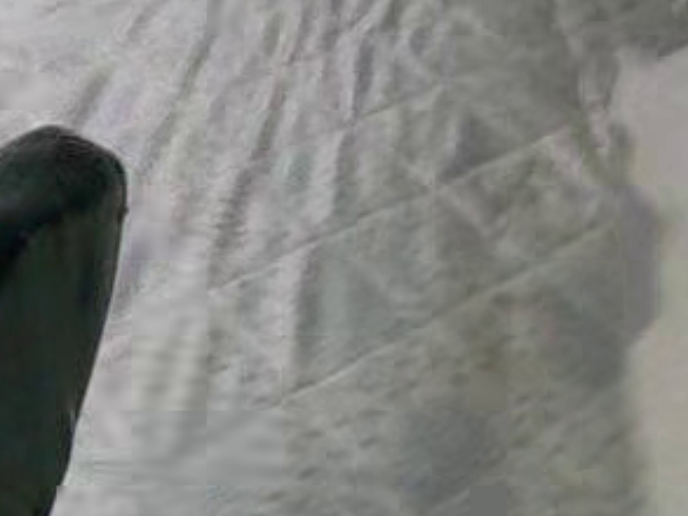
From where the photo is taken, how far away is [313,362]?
0.58 m

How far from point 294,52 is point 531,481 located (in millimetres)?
439

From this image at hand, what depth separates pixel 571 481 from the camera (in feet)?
1.75

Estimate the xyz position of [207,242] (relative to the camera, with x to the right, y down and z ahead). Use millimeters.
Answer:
(-92, -11, 652)

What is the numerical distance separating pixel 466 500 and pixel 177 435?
16.0 centimetres

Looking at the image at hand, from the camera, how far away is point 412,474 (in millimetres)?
532

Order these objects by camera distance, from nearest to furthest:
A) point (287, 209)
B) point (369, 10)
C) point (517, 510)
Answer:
1. point (517, 510)
2. point (287, 209)
3. point (369, 10)

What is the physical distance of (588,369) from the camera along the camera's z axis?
0.59 metres

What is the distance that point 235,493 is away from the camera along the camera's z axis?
52.0 cm

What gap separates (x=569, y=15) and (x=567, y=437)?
0.47 m

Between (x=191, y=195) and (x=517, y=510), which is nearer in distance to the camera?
(x=517, y=510)

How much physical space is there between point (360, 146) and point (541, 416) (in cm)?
26.3

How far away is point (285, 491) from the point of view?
0.52 m

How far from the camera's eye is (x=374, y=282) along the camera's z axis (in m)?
0.63

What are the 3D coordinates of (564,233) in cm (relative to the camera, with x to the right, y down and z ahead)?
(15.5, -1.8, 67.0)

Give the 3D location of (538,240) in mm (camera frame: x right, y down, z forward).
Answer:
(135, -13, 665)

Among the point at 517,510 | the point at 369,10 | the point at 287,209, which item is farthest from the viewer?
the point at 369,10

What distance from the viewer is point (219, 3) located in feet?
2.87

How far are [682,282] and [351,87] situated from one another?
0.36 m

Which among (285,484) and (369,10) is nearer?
(285,484)

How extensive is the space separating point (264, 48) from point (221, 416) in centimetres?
38.5

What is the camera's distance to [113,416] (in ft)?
1.80

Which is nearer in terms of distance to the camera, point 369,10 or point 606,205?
point 606,205
